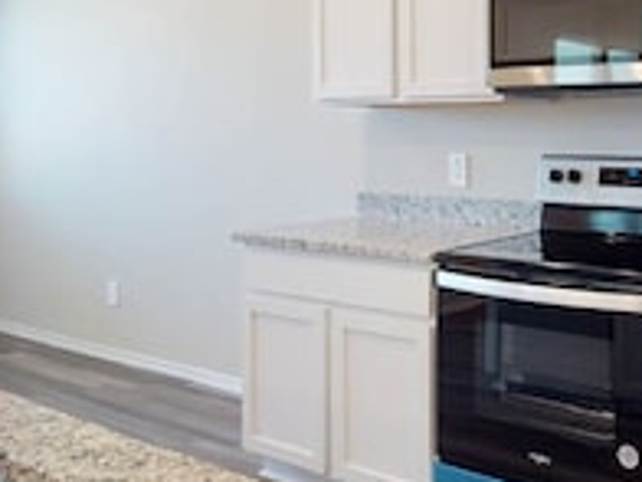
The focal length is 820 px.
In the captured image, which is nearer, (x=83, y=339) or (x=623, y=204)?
(x=623, y=204)

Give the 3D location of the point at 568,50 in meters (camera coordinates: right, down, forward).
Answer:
(0.72, -0.55, 2.27)

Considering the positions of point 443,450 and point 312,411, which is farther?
point 312,411

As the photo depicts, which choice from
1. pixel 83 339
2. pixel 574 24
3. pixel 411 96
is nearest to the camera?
pixel 574 24

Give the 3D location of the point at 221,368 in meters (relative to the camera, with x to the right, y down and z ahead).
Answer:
(-0.39, 0.58, 4.32)

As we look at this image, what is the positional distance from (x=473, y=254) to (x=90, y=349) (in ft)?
10.9

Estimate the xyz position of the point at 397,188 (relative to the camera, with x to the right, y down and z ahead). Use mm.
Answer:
(334, -214, 3395)

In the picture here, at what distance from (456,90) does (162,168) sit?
2254 millimetres

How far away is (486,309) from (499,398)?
0.79 ft

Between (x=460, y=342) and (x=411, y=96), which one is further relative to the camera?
(x=411, y=96)

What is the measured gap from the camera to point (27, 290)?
5.66m

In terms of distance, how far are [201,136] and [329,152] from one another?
2.91ft

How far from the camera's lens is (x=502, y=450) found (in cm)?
224

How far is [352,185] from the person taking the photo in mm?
3584

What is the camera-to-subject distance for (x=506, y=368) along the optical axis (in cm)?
222

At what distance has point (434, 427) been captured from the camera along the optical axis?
2.46 m

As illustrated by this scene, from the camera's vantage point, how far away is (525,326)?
84.6 inches

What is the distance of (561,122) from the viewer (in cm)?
274

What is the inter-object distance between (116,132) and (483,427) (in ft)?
10.4

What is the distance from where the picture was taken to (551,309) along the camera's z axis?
206 cm

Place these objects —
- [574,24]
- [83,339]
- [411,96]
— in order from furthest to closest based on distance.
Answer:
[83,339] → [411,96] → [574,24]

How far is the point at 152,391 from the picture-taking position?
4385 millimetres

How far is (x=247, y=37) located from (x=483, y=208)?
5.06 feet
